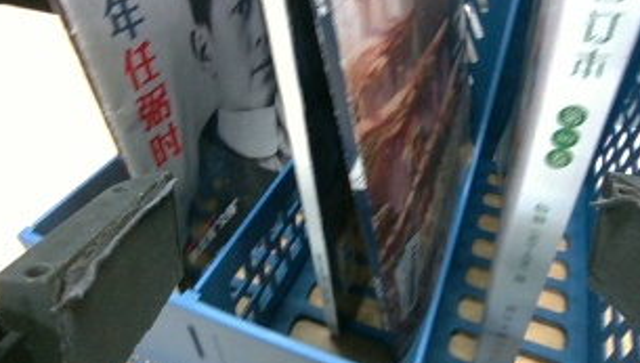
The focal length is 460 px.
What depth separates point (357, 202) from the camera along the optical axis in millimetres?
170

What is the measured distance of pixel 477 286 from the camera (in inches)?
10.63

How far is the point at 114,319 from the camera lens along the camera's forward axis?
0.072 m

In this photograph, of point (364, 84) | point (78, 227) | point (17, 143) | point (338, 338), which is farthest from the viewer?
point (17, 143)

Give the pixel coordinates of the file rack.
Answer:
(422, 359)

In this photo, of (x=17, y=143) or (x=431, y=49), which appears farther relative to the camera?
(x=17, y=143)

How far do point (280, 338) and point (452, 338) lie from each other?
0.432ft

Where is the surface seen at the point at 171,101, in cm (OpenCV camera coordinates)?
(-6.7, -3.6, 20.8)

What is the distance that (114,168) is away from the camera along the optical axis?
0.751ft

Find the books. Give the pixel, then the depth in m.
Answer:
(406,87), 0.185 m

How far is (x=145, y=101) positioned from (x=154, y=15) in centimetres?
3.6

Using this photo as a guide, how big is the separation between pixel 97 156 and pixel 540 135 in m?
0.343

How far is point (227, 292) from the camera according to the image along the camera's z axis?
0.195 m

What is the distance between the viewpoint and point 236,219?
282mm

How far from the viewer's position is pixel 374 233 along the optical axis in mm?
177

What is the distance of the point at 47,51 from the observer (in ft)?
1.677

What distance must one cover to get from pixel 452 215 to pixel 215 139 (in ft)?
0.520

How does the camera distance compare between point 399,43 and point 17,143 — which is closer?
point 399,43

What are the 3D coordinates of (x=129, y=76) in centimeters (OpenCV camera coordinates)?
(-7.6, -4.2, 18.4)
